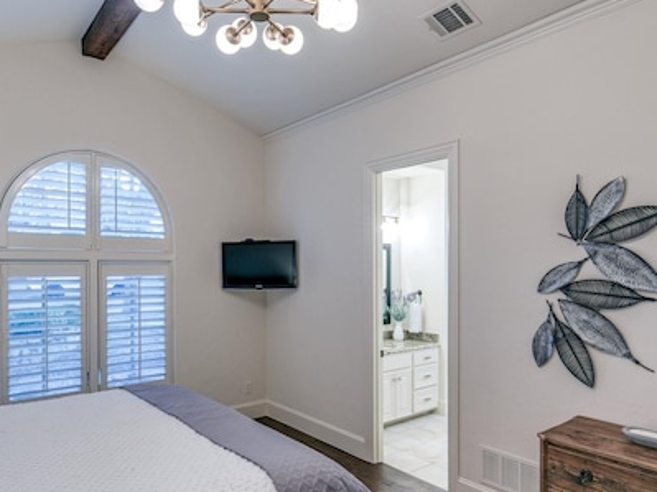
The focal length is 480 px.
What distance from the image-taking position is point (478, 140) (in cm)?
308

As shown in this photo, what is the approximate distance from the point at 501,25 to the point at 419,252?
9.16 feet

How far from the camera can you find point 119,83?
4.04m

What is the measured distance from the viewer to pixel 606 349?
2.50 meters

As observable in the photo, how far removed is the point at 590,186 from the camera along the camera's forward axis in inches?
103

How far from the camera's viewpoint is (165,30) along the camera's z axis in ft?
11.6

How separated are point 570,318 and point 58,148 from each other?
376 centimetres

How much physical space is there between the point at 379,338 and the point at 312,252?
1009mm

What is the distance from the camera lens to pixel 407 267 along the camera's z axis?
5.41m

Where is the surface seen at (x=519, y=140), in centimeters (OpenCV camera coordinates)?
(108, -60, 289)

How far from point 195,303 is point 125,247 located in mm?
809

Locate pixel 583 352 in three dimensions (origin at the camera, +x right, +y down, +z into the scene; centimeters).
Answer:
(129, 55, 257)

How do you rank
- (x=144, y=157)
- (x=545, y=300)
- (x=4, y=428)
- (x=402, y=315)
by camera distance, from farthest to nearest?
(x=402, y=315), (x=144, y=157), (x=545, y=300), (x=4, y=428)

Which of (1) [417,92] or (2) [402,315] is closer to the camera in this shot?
(1) [417,92]

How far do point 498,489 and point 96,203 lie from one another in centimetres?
359

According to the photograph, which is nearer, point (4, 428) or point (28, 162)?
point (4, 428)

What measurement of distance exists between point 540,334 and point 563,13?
1.70 meters

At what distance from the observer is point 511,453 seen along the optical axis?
2851 millimetres

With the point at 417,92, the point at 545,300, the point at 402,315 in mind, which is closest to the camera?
the point at 545,300

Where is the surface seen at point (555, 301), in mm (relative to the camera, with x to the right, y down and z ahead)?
(1211, 308, 2701)

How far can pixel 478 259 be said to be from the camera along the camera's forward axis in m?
3.06

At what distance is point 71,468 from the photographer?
187 centimetres

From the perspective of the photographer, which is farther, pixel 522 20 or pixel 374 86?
pixel 374 86
